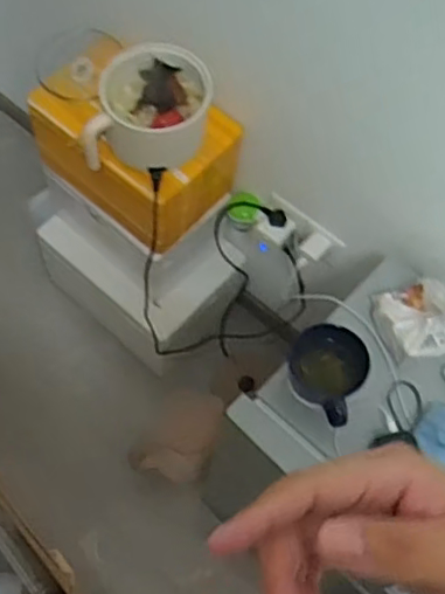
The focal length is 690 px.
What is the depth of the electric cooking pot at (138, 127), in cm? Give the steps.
Opposite edges: (82, 131), (205, 131)
Real span ≈ 20.2 cm
Apparent span = 205 - 82 = 123 px
Depth = focal length · real span / apparent span = 690 · 20.2 / 123 = 113.3 cm
